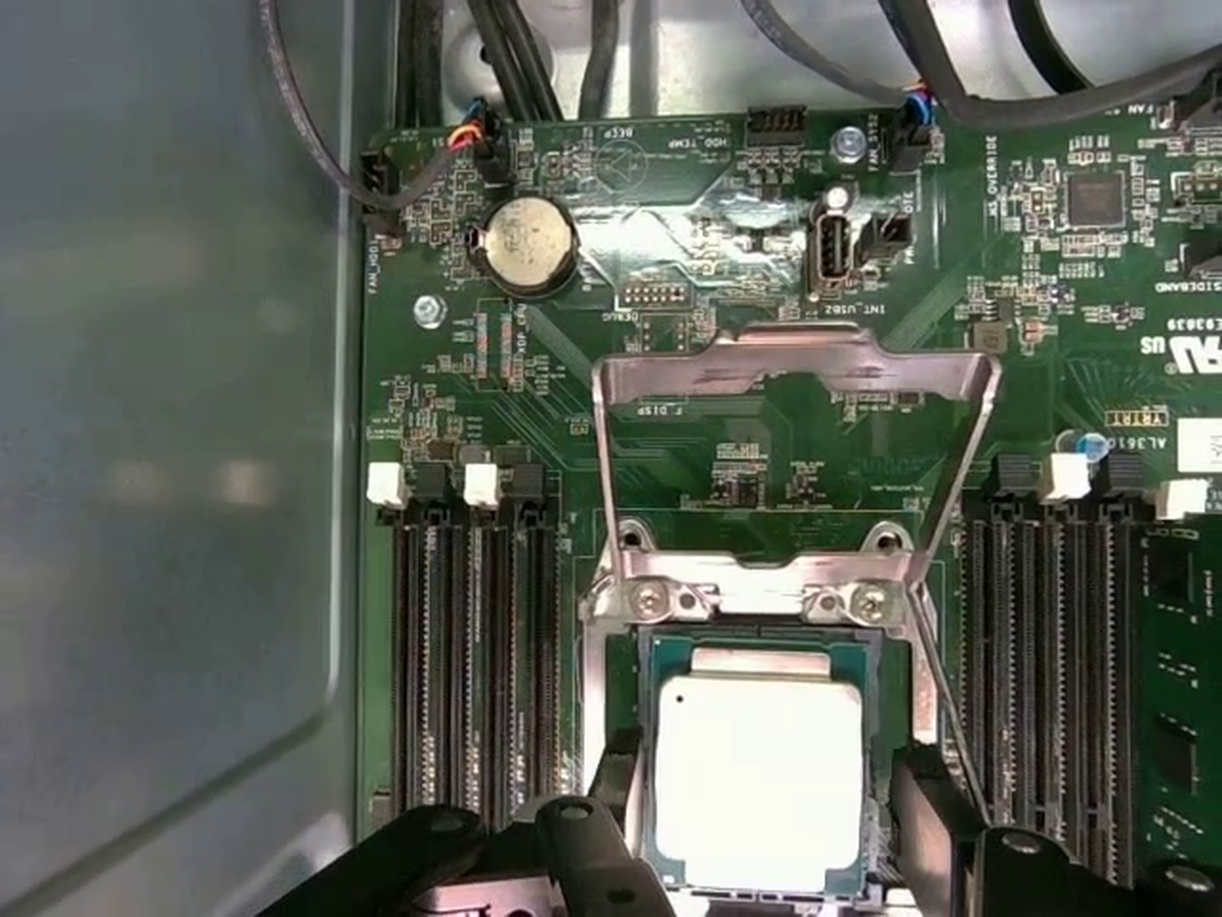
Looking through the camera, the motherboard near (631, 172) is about 170 millimeters away.
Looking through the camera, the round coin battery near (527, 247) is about 166 millimeters away.
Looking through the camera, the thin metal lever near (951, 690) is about 158 millimeters away.
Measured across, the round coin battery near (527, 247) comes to 24 millimeters.
